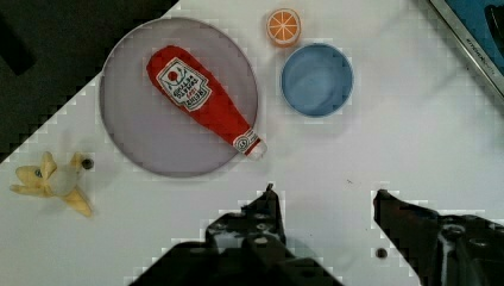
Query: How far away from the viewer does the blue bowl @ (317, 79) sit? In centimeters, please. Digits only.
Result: 57.8
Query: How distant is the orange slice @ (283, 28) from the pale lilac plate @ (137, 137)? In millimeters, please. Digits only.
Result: 287
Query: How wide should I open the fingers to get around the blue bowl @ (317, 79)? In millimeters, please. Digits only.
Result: 108
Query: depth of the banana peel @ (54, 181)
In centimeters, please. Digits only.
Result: 57.6
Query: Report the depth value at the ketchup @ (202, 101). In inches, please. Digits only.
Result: 20.9
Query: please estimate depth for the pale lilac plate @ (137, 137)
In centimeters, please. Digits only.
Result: 58.4
